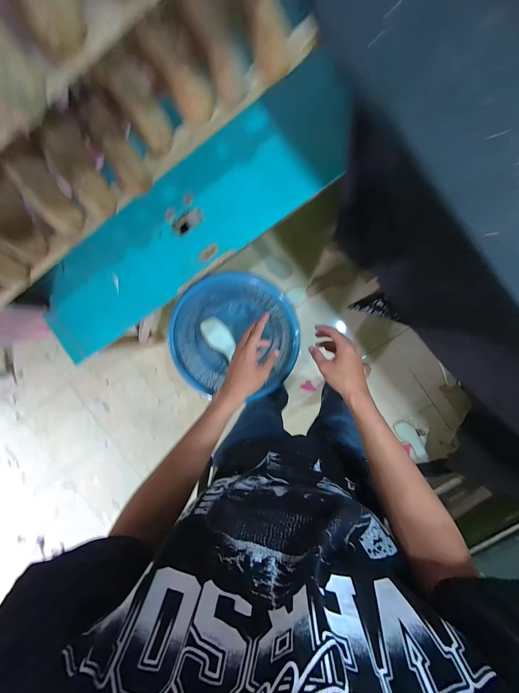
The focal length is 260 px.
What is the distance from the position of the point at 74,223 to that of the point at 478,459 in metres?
1.49

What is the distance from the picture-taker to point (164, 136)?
0.45m

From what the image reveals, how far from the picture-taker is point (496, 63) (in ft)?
1.24

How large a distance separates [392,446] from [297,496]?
0.17 metres

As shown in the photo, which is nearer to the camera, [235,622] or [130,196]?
[235,622]

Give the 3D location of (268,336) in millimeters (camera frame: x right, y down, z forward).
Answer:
(34, -39, 986)

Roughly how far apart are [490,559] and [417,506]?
0.73 m

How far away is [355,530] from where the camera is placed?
0.32 meters

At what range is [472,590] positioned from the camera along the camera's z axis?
0.848 feet

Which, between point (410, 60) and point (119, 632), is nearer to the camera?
point (119, 632)

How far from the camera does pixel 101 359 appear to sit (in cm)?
148.6

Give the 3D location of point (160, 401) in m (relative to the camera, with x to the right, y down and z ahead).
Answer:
(-0.578, 0.323, 1.507)

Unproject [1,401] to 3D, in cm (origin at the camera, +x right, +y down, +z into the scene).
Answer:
(-165.8, 35.3, 166.3)

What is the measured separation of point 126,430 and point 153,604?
161.1 cm

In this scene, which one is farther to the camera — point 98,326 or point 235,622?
point 98,326

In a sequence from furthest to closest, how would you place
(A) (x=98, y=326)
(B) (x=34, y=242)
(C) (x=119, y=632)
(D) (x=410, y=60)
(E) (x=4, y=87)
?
(A) (x=98, y=326) → (B) (x=34, y=242) → (D) (x=410, y=60) → (E) (x=4, y=87) → (C) (x=119, y=632)

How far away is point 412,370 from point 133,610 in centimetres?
146.1

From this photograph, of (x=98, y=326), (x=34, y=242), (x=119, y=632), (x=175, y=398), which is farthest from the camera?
(x=175, y=398)

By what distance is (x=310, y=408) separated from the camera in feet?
4.48

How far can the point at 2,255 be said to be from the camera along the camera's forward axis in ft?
1.59

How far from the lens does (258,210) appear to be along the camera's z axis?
753 mm

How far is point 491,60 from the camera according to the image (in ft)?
1.24

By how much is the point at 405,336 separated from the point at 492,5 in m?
1.12
